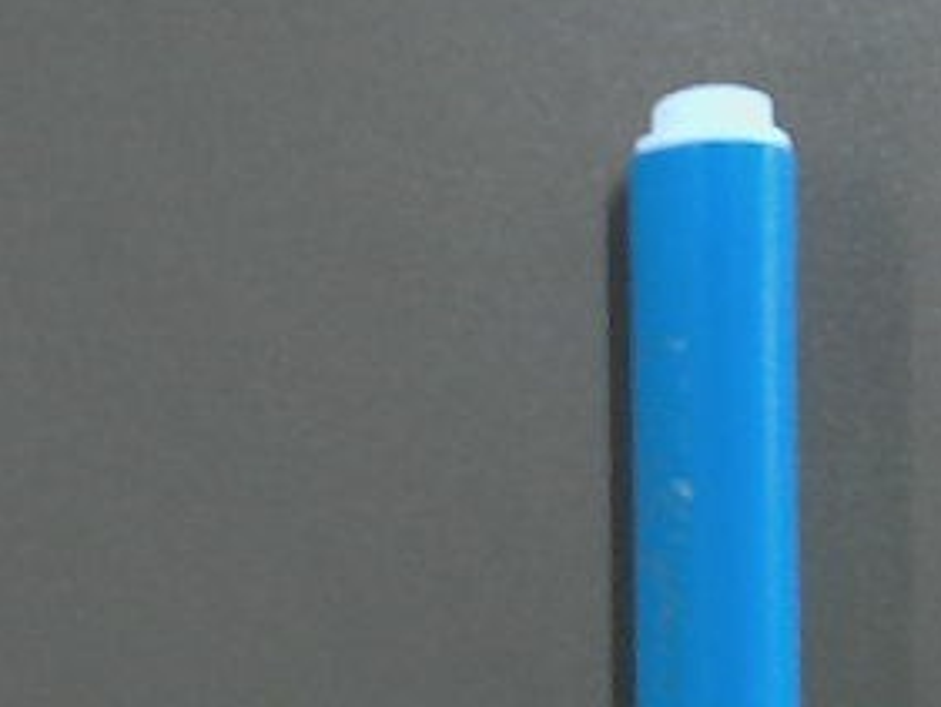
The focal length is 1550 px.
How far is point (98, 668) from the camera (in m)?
0.145
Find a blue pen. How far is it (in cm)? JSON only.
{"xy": [714, 162], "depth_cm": 13.1}
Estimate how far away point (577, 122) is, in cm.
15.0
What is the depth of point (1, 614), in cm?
14.5
